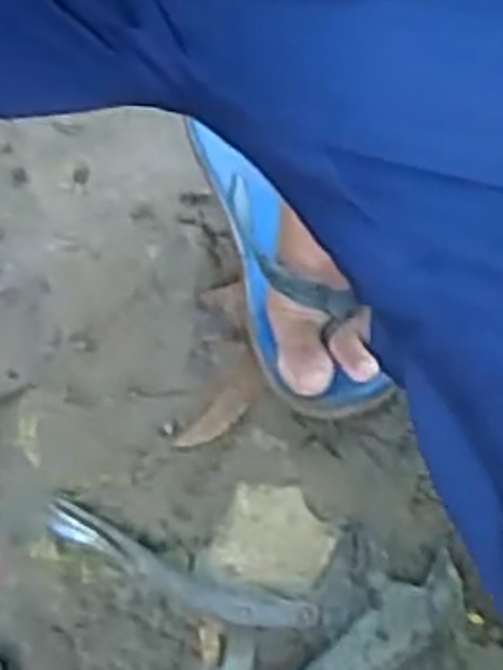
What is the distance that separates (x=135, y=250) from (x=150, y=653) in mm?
278

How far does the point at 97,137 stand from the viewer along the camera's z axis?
0.79m

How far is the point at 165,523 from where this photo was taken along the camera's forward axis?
0.60 metres

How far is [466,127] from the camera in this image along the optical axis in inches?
14.71

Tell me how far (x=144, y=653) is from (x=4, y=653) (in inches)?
2.83

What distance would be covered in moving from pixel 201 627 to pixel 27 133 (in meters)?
0.40

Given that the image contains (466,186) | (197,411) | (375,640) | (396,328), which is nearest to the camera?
(466,186)

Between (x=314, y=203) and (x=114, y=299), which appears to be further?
(x=114, y=299)

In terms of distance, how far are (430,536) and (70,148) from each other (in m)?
0.39

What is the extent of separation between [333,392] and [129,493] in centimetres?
14.0

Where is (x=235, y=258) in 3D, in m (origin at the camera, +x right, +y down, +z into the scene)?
(-0.011, -0.052, 0.714)

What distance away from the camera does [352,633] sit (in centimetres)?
54.8

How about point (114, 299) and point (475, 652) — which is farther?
point (114, 299)

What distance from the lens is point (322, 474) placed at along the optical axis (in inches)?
24.67

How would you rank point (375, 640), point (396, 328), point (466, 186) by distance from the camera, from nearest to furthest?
point (466, 186) → point (396, 328) → point (375, 640)

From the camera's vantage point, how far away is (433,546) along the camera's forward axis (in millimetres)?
591

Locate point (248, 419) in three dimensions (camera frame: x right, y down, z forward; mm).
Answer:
(-2, 51, 645)

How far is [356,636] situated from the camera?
1.794ft

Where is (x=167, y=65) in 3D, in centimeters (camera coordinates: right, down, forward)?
(-3.3, -10.6, 41.1)

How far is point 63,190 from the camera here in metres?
0.76

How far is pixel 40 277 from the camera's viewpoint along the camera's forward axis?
2.316ft

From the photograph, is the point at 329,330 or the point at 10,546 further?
the point at 329,330

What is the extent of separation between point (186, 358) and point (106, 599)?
0.17m
